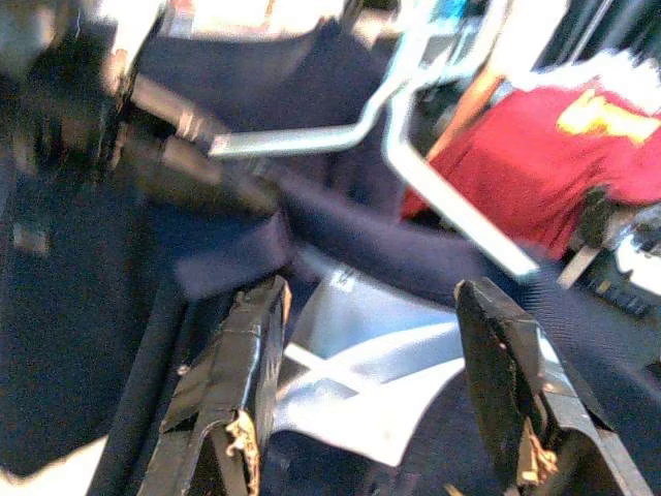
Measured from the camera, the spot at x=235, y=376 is 7.1 cm away.
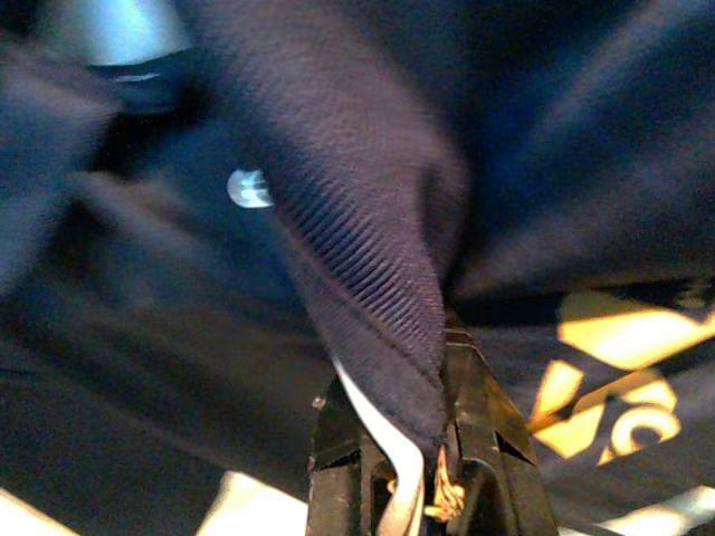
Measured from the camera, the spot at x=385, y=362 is 6.6 cm away.
